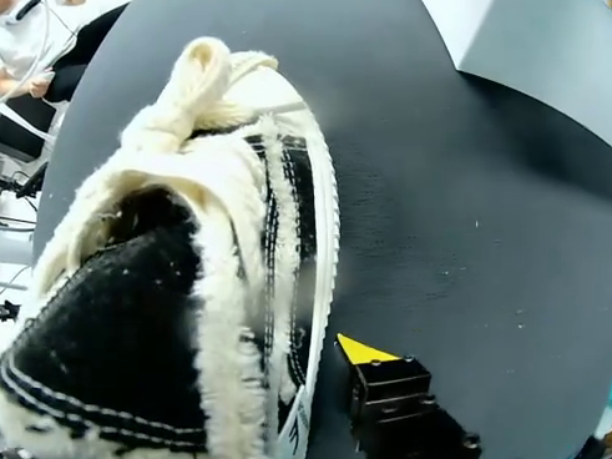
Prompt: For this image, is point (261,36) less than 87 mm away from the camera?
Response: no

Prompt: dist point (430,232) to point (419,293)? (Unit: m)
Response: 0.034 m

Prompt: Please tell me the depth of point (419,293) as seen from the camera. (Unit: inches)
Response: 5.1 in

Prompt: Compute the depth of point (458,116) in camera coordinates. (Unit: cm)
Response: 14.4 cm

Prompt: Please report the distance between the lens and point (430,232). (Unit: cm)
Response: 13.4 cm

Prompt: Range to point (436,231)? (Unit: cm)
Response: 13.3 cm

